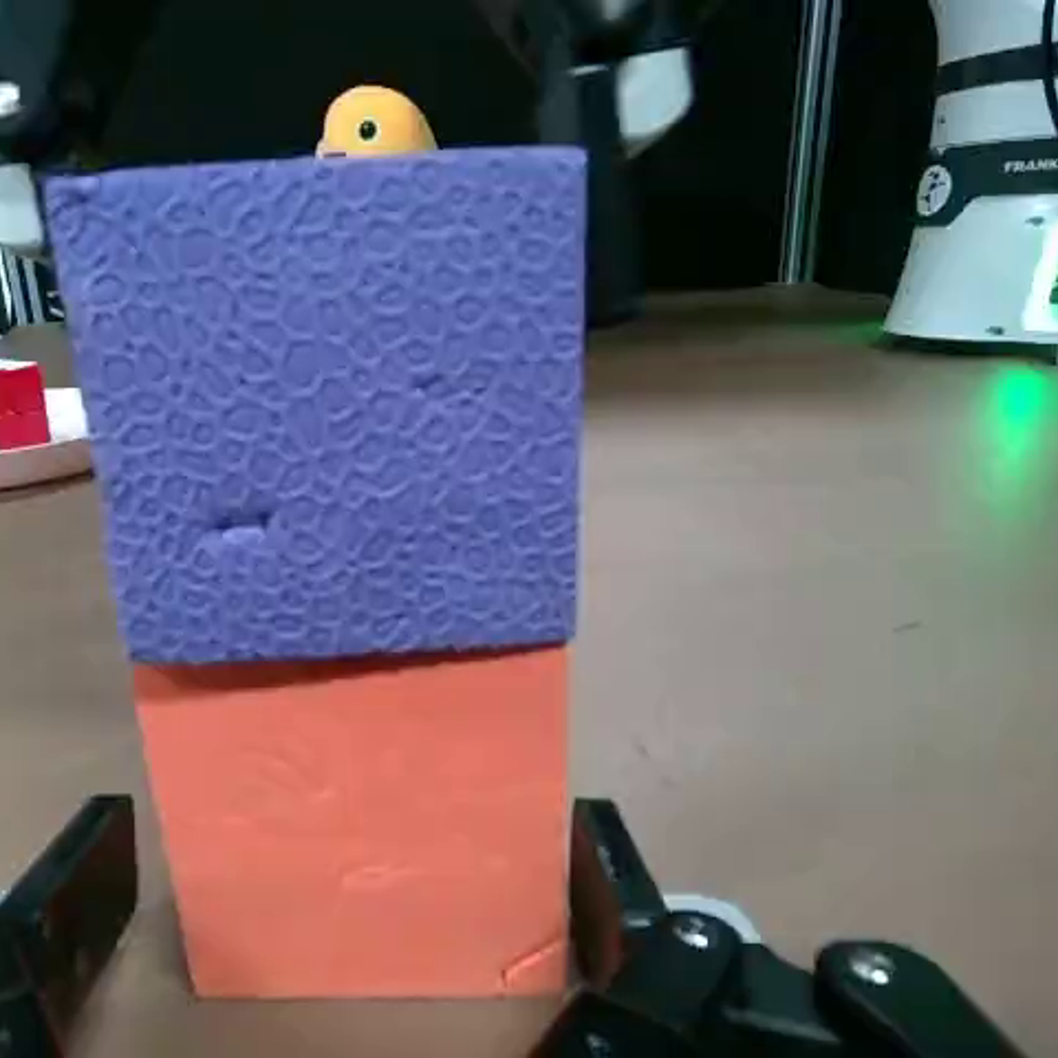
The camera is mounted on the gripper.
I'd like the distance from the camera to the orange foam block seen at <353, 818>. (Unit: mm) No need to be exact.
128
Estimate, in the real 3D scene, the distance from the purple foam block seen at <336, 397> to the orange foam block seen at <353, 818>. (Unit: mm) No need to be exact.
63
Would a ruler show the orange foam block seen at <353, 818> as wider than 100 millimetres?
no
